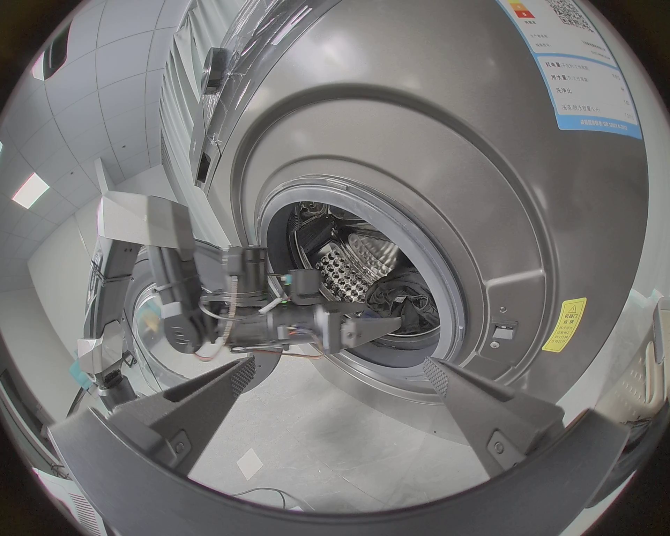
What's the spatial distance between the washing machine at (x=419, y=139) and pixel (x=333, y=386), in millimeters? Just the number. 749
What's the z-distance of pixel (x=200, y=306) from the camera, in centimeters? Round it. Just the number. 18
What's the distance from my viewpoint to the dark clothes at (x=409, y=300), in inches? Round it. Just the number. 13
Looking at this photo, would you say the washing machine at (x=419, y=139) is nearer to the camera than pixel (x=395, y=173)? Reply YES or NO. YES
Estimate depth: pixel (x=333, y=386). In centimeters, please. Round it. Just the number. 61
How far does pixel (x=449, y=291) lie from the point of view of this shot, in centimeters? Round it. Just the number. 13
